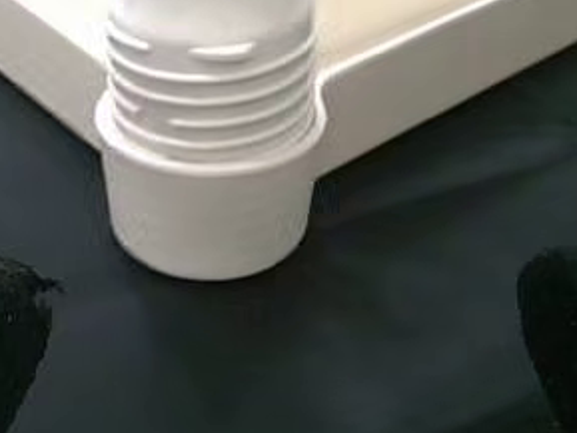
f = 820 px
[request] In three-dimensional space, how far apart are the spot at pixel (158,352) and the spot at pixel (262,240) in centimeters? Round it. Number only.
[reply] 4
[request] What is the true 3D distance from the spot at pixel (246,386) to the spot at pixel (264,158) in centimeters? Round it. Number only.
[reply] 5
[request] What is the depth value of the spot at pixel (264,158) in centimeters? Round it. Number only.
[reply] 20
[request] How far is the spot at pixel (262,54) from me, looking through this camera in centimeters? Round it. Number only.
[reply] 18
